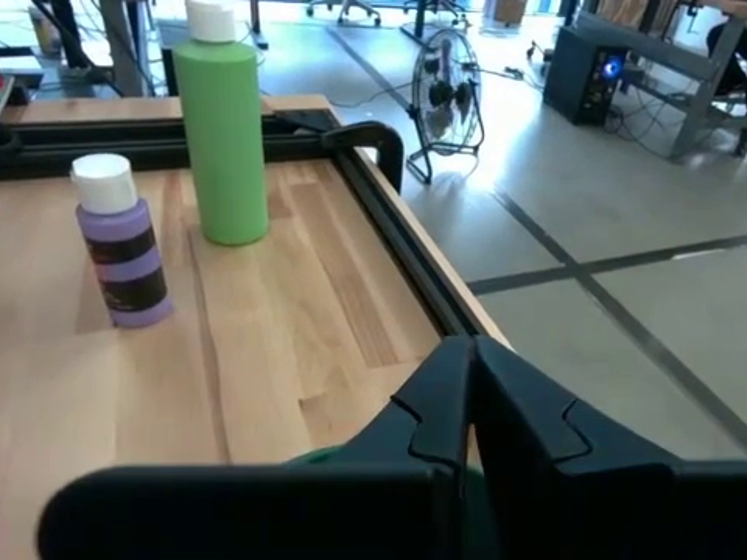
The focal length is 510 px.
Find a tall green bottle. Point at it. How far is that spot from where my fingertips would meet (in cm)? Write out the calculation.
Where the fingertips would meet: pixel (480, 361), depth ≈ 10.9 cm
Tall green bottle: pixel (227, 133), depth ≈ 32.9 cm
Forward = object depth - fingertip depth = 32.9 - 10.9 = 22.0 cm
Right of the fingertips ≈ -14.3 cm
Down from the fingertips ≈ -11.1 cm
Total distance = sqrt(forward^2 + right^2 + down^2) = sqrt(22.0^2 + (-14.3)^2 + (-11.1)^2) = 28.5 cm
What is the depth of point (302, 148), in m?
0.497
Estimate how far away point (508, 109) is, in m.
3.277
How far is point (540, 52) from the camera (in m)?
4.146
